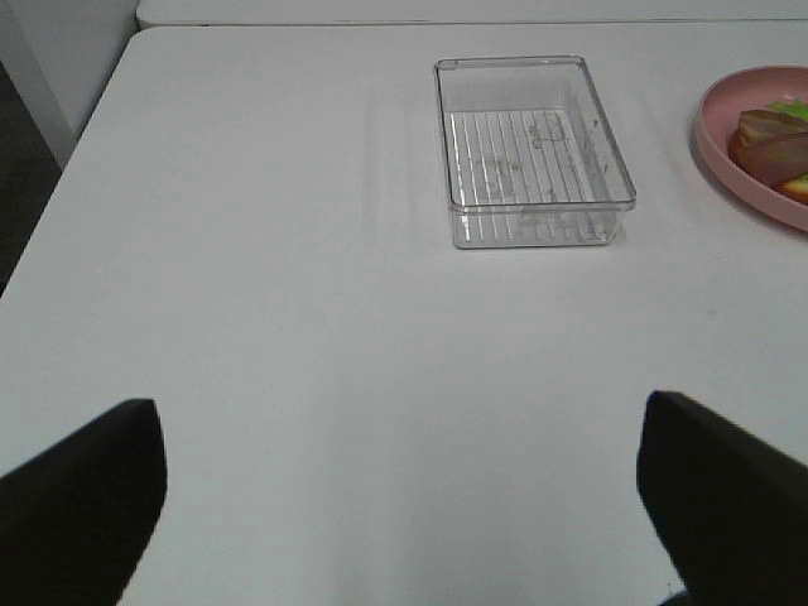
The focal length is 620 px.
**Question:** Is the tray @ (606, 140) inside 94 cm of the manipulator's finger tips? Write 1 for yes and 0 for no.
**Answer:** 1

